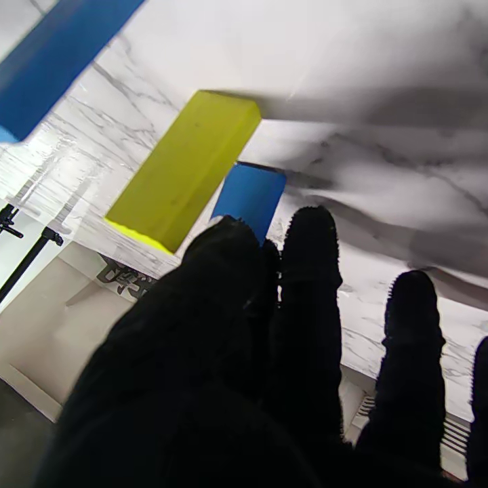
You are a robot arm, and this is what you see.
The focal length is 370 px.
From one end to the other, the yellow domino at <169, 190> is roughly 4cm.
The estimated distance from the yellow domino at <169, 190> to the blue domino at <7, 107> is 3cm.
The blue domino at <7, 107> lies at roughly 6cm from the camera.
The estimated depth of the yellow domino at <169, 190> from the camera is 9cm.
